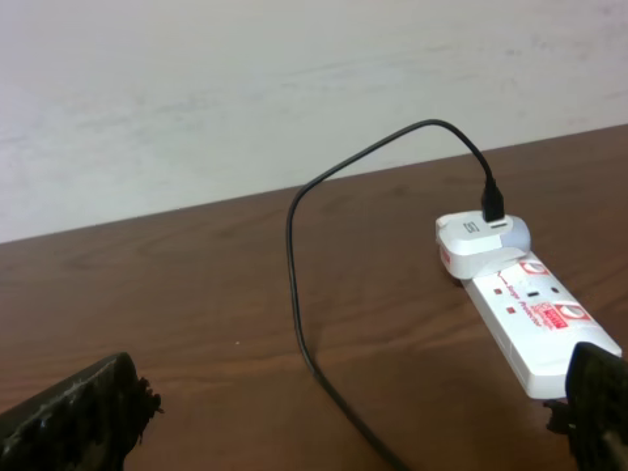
the spot at pixel [151, 39] camera range: 52.5 cm
estimated depth of the spot at pixel [480, 364]: 29.5 cm
the spot at pixel [270, 381] depth estimate: 32.4 cm
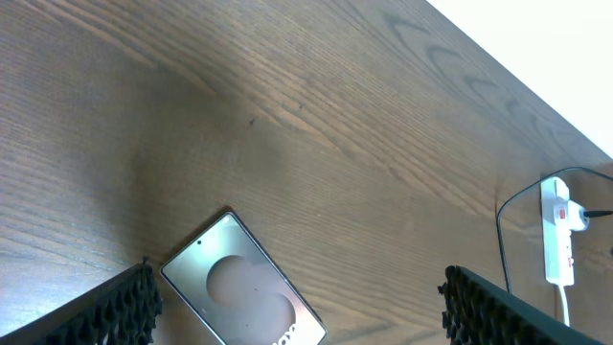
the spot at pixel [541, 40] camera range: 59.0 cm
estimated depth of the spot at pixel [124, 110]: 27.2 cm
the spot at pixel [446, 56] depth estimate: 55.4 cm
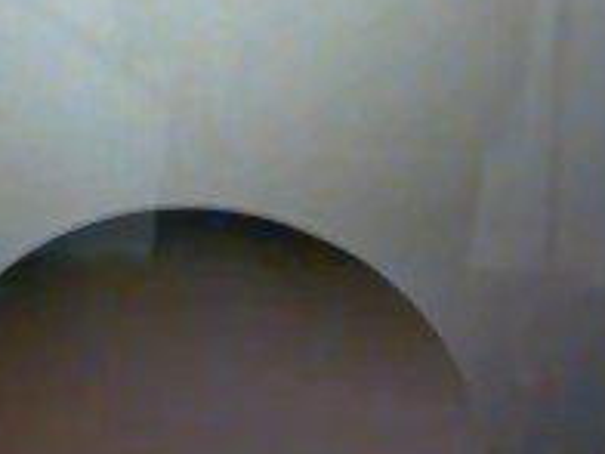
the spot at pixel [578, 285] camera range: 7.7 cm
estimated depth of the spot at pixel [464, 359]: 7.7 cm
the spot at pixel [13, 26] depth estimate: 7.0 cm
